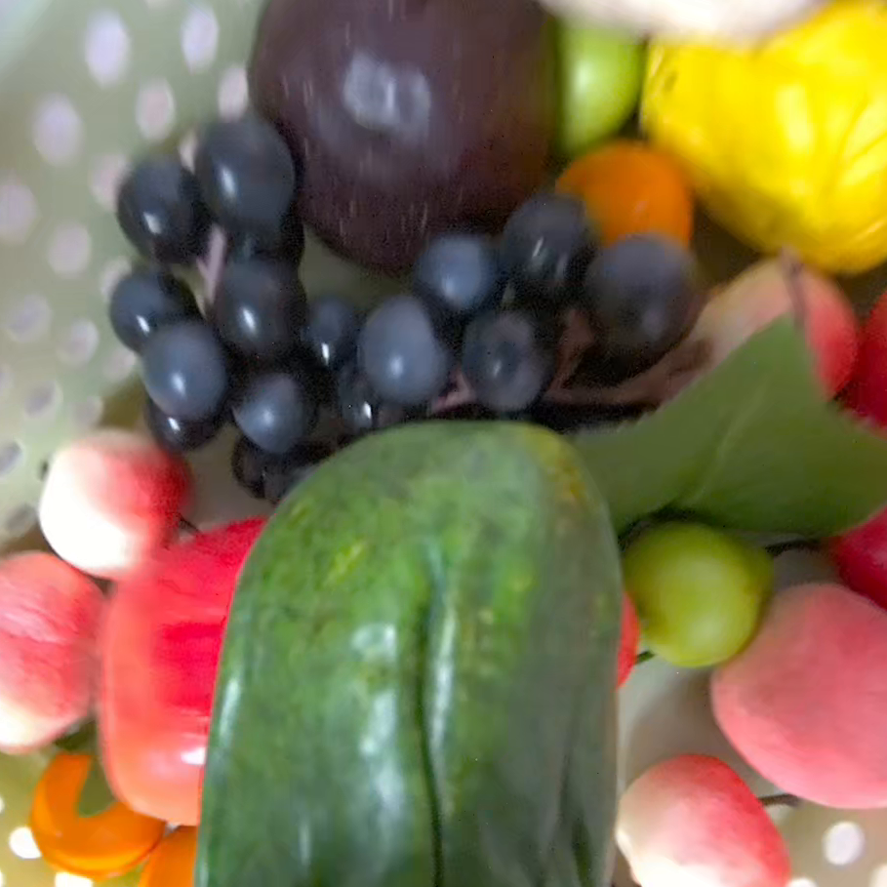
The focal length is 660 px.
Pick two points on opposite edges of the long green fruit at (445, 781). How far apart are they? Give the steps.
Actual size ≈ 4.3 cm
Opposite edges: (205, 778), (615, 784)
Size in pixels = √((615 − 205)² + (784 − 778)²) = 410 px
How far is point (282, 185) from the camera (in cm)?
12.7
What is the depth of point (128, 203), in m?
0.13
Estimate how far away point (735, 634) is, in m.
0.14
